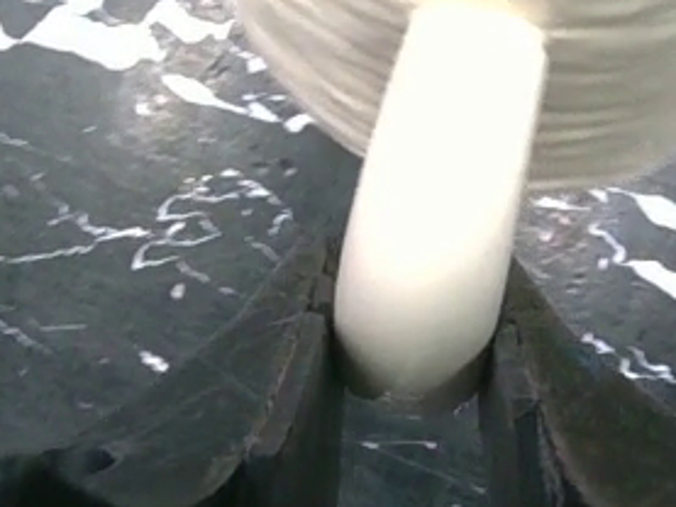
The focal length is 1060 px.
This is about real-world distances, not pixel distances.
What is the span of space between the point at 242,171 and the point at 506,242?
15.9cm

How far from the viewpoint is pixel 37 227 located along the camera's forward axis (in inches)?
10.31

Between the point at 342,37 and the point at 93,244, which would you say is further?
the point at 93,244

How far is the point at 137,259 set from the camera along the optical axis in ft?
0.86

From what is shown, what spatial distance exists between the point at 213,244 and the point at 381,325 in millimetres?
158

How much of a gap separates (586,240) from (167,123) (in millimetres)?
107

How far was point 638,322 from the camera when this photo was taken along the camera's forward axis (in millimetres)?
263

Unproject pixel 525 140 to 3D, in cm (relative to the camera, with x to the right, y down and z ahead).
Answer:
(1.9, -1.2, 10.7)

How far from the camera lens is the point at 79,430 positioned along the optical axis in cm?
26.9

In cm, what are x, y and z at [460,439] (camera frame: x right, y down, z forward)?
(3.1, 4.6, 26.8)

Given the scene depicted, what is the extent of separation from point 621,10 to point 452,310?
0.04m

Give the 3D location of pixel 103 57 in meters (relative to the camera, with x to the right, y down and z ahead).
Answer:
(-0.056, -0.048, 0.256)

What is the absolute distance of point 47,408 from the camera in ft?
0.88

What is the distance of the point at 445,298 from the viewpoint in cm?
10.5

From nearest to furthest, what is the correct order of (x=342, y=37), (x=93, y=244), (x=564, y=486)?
1. (x=564, y=486)
2. (x=342, y=37)
3. (x=93, y=244)

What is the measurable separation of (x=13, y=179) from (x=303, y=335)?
6.71 inches

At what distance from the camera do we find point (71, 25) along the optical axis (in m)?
0.26

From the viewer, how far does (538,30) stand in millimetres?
107

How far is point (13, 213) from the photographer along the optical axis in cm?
26.2

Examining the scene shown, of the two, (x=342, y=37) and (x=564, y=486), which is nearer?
(x=564, y=486)

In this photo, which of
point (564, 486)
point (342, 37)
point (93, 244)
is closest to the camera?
point (564, 486)

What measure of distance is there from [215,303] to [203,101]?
4.9 centimetres
